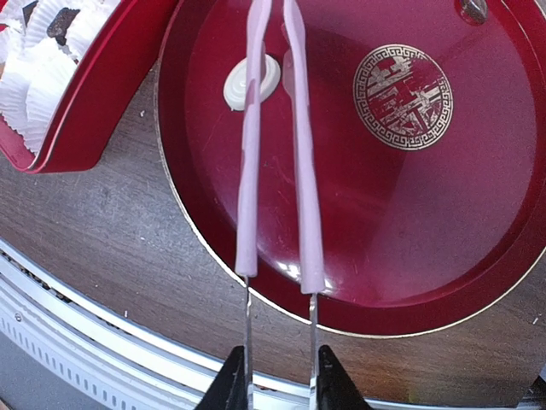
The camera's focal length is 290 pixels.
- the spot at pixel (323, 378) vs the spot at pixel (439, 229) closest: spot at pixel (323, 378)
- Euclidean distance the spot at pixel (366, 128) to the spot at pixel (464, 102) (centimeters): 8
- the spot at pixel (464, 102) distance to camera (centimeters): 16
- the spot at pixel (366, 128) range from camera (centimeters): 17
